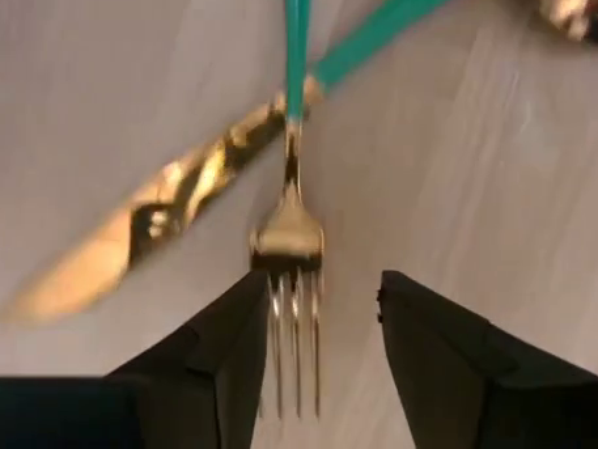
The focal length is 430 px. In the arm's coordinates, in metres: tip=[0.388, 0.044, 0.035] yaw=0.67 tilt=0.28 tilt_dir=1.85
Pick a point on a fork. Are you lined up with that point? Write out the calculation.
Fork: pixel (285, 244)
Going straight down, the gripper lands at: (308, 261)
Error right in the picture ≈ -0.008 m
Error up in the picture ≈ 0.006 m
Picture right, in the arm's axes = (cos(yaw), sin(yaw)) = (cos(0.67), sin(0.67)) = (0.784, 0.621)
Picture up, in the arm's axes = (-sin(yaw), cos(yaw)) = (-0.621, 0.784)
Move = error right × picture right + error up × picture up = -0.008 × (0.784, 0.621) + 0.006 × (-0.621, 0.784) = (-0.010, 0.000) m
Goal = tip + move = (0.388, 0.044) + (-0.010, 0.000) = (0.378, 0.044) m
Distance to move = √((-0.010)² + 0.000²) = 0.010 m
Lined up (within 0.02 m)? 0.010 < 0.02, so yes
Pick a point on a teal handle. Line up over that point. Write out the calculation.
Teal handle: pixel (359, 47)
Going straight down, the gripper lands at: (308, 261)
Error right in the picture ≈ 0.015 m
Error up in the picture ≈ 0.071 m
Picture right, in the arm's axes = (cos(yaw), sin(yaw)) = (cos(0.67), sin(0.67)) = (0.784, 0.621)
Picture up, in the arm's axes = (-sin(yaw), cos(yaw)) = (-0.621, 0.784)
Move = error right × picture right + error up × picture up = 0.015 × (0.784, 0.621) + 0.071 × (-0.621, 0.784) = (-0.032, 0.065) m
Goal = tip + move = (0.388, 0.044) + (-0.032, 0.065) = (0.356, 0.109) m
Distance to move = √((-0.032)² + 0.065²) = 0.072 m
Lined up before moving (within 0.02 m)? 0.072 ≥ 0.02, so no
